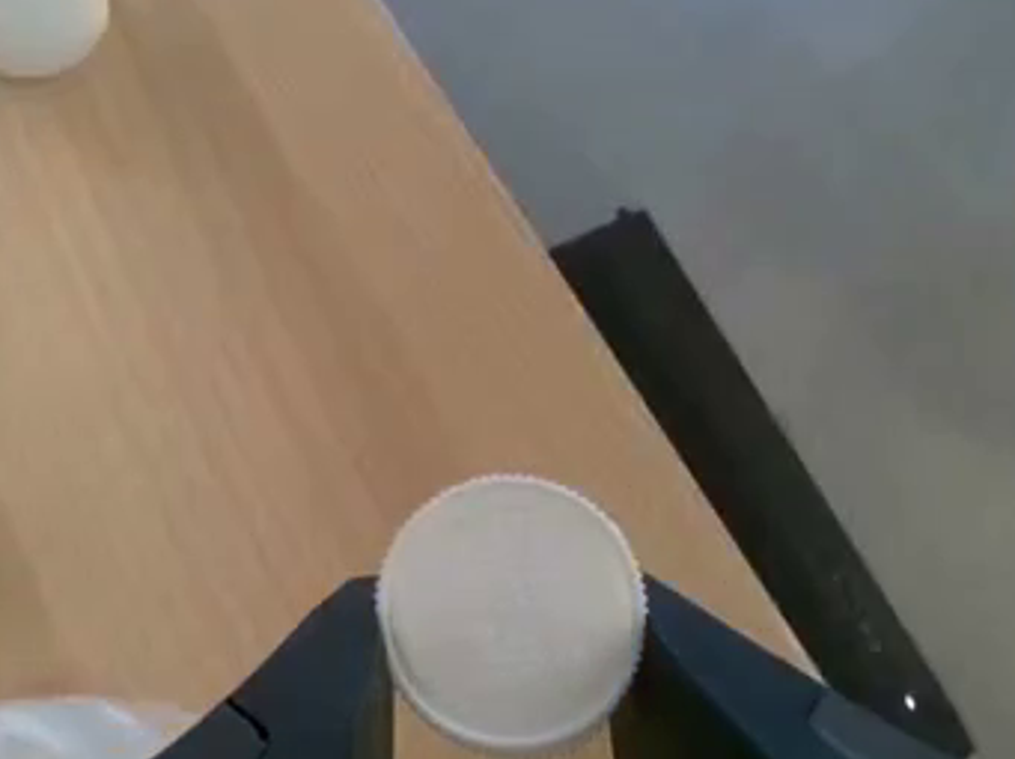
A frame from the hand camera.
Question: Width of the white-capped bottle seen at (x=513, y=605) greater than 5 cm? Format: JSON
Answer: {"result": false}

